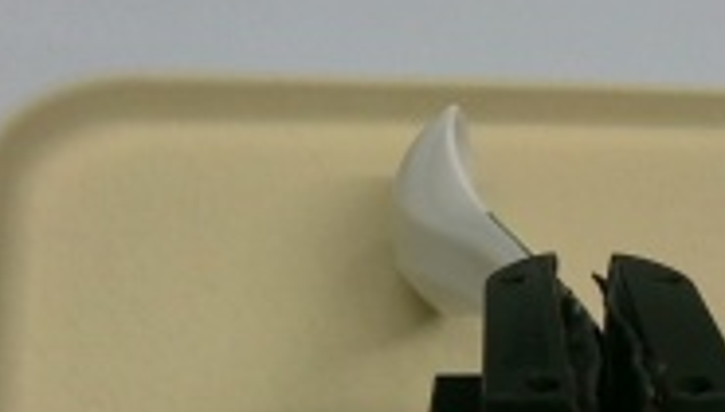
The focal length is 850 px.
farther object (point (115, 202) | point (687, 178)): point (687, 178)
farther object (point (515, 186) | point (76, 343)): point (515, 186)
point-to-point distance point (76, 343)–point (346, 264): 0.059 metres
